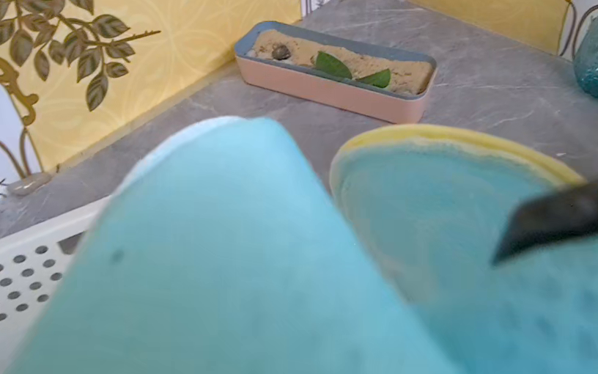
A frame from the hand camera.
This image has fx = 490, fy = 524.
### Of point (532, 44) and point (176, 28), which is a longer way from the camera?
point (532, 44)

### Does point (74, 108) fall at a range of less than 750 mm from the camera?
yep

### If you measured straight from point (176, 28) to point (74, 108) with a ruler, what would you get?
151 mm

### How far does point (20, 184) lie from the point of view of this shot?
581 mm

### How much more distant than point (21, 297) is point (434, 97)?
172 mm

